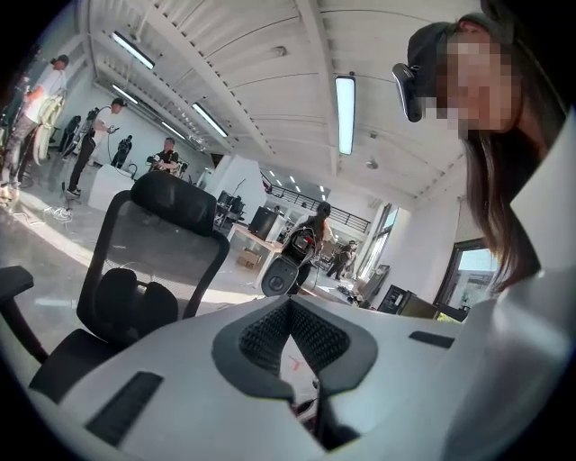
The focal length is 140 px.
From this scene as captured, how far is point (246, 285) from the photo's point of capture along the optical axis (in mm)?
2082

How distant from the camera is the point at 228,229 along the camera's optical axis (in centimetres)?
390.3

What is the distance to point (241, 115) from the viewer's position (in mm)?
2356

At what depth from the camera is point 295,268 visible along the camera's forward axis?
56.74 inches

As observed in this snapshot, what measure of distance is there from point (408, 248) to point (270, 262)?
2727mm

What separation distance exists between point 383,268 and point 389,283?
0.478 meters

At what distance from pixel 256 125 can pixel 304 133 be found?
1.262 metres

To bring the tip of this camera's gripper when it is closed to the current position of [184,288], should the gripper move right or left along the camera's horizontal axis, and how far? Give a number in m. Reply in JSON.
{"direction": "left", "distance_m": 0.379}

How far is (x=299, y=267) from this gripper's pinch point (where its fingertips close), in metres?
1.404

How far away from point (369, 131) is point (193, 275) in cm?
261.8

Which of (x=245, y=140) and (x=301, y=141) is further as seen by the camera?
(x=245, y=140)

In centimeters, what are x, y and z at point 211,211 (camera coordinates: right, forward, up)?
(-30.6, 48.9, 7.6)

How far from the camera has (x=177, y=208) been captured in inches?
16.96

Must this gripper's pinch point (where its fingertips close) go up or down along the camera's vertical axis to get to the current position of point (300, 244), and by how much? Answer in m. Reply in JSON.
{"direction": "down", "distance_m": 0.102}

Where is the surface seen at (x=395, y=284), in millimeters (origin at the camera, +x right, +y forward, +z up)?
(2011, 2093, -1017)

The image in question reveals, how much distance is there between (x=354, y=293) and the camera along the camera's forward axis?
3.121 m

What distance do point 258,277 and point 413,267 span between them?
2.666 meters

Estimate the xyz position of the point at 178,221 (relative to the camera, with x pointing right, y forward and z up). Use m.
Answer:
(-0.422, 0.437, 0.032)

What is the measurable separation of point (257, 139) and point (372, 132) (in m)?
2.666

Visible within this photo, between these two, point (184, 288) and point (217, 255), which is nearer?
point (184, 288)

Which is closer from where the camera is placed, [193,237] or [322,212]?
[193,237]

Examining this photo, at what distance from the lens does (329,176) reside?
10.433ft

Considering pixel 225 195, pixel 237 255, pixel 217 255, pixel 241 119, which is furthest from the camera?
pixel 225 195

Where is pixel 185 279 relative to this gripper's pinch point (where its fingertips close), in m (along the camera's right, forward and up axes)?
(-0.379, 0.296, -0.124)

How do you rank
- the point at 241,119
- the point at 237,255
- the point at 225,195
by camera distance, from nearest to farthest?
the point at 241,119 → the point at 237,255 → the point at 225,195

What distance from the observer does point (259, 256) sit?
3018 mm

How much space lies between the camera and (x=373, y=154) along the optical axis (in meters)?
2.029
